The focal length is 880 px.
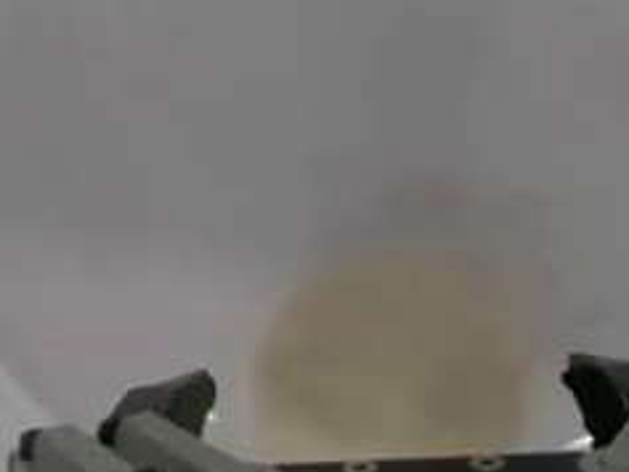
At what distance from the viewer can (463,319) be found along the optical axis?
0.906ft

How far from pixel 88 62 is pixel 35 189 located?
0.042 m

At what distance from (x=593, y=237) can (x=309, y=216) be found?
3.61 inches

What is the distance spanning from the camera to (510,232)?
280 mm

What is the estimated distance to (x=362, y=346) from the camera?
0.905 ft

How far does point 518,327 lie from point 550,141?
6.0 centimetres

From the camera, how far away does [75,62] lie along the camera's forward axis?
264mm

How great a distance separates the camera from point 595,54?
10.73 inches

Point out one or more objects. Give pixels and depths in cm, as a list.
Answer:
- baozi (391, 348): 27.5 cm

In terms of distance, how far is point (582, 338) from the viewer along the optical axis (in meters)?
0.283

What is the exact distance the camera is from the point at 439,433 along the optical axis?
282mm

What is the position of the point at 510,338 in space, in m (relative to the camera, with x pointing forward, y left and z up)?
(0.280, -0.063, -0.032)

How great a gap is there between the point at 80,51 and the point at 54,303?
78 millimetres

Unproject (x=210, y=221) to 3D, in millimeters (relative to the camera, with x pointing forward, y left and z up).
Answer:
(276, 32, 5)

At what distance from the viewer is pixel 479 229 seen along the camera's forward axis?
0.280 metres
